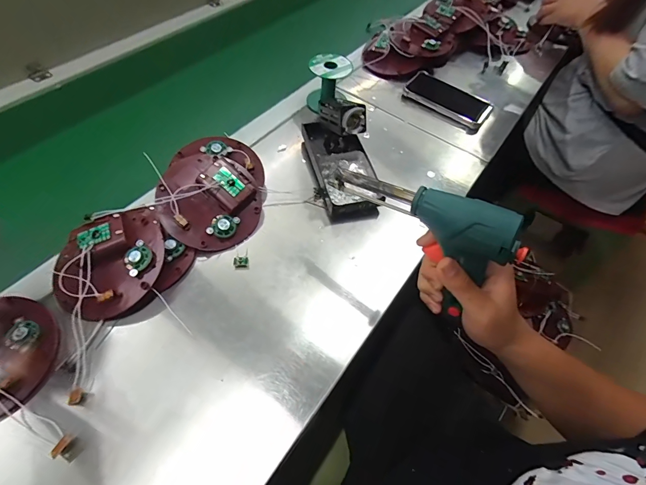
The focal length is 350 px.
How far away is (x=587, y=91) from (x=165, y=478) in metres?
1.08

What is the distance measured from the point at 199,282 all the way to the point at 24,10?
1.22 meters

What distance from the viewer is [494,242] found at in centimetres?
27.0

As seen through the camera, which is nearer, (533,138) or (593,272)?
(533,138)

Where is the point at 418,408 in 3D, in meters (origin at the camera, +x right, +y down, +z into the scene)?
(0.151, 0.263, 0.548)

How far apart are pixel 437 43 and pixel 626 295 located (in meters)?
1.50

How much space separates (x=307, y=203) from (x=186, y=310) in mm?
275

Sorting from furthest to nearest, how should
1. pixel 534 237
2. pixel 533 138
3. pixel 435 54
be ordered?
pixel 534 237, pixel 533 138, pixel 435 54

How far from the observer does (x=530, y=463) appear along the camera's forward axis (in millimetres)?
493

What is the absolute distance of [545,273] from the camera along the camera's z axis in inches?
29.03

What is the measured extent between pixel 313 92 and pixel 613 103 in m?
0.59

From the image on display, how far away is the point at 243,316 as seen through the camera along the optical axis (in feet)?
1.90

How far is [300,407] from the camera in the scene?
0.56m

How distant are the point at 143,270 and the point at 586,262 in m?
1.73

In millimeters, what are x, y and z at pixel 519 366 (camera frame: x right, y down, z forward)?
(200, 126, 353)

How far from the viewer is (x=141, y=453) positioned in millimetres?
490

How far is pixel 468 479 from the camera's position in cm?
50.8

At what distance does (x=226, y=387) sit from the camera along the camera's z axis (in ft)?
1.84

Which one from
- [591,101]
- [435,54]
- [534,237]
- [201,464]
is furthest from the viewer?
[534,237]

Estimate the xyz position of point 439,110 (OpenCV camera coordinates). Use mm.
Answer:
(200, -226, 596)

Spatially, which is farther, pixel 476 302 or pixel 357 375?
pixel 357 375

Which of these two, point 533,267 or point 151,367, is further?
point 533,267

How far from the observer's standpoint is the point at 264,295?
579 mm
